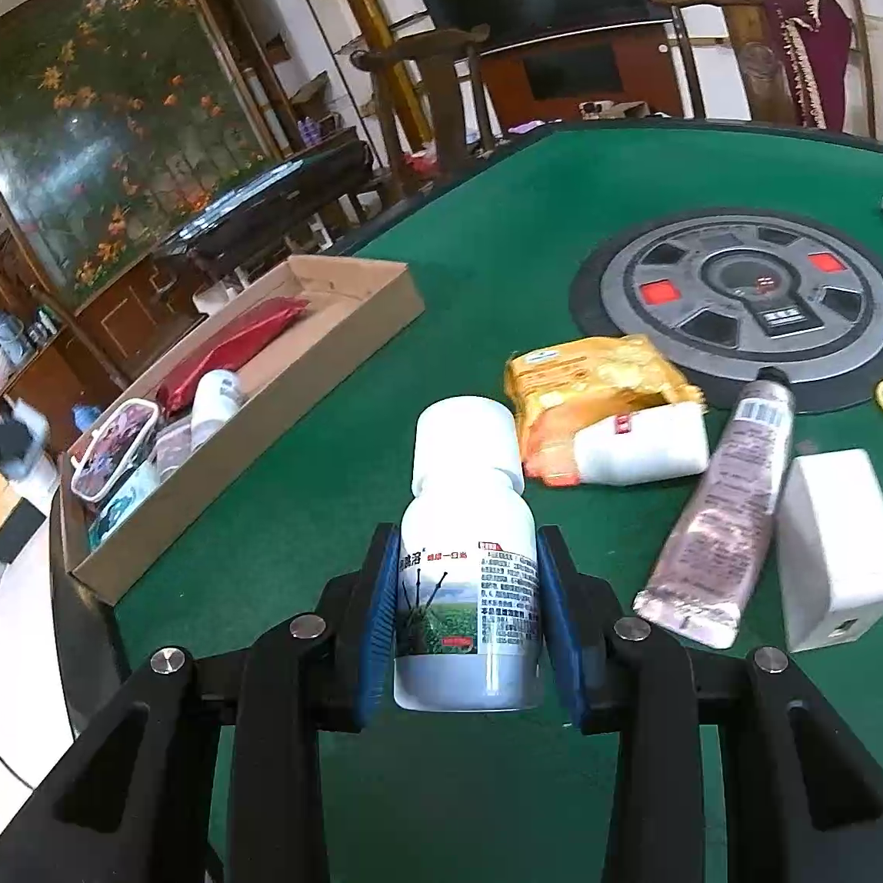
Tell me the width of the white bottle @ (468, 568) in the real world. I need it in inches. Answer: ~1.2 inches
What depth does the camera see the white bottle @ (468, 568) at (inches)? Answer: ~3.9 inches
